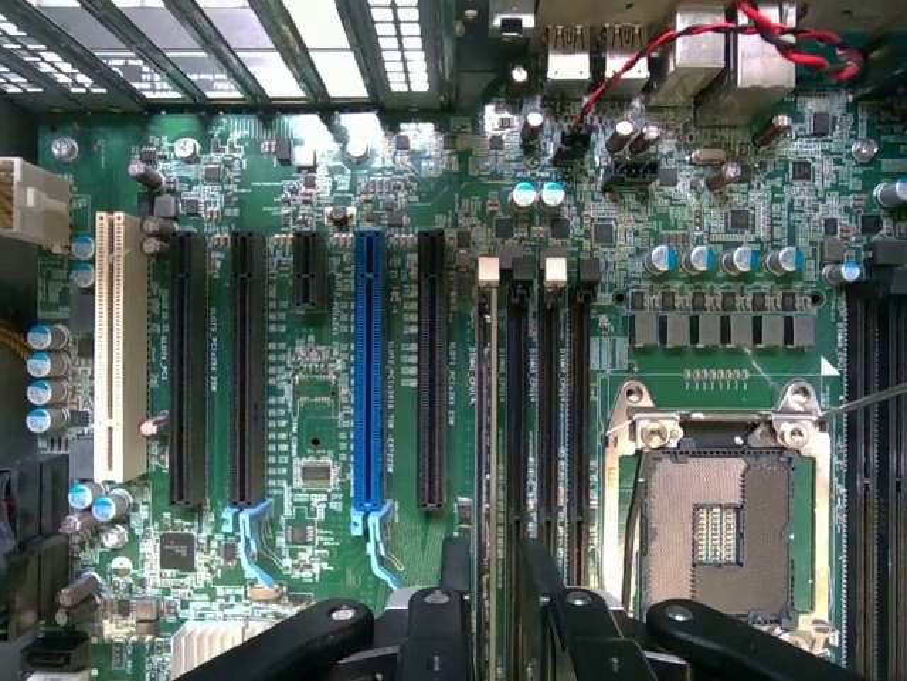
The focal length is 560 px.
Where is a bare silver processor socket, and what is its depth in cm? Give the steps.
Position in the image: (714, 525)
Edges: (601, 516), (829, 516)
Span in the image = 829 - 601 = 228 px
Physical span ≈ 7.7 cm
Distance = focal length · physical span / span in the image = 560 · 7.7 / 228 = 18.9 cm
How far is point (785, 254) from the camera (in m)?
0.179
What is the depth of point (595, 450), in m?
0.187
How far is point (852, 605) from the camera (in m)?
0.185
